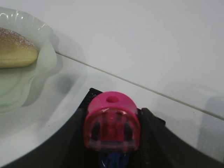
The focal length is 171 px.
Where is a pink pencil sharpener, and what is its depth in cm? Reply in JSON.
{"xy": [112, 122], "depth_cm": 9.8}
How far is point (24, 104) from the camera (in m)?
0.256
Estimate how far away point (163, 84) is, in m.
0.301
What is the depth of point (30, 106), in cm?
25.6
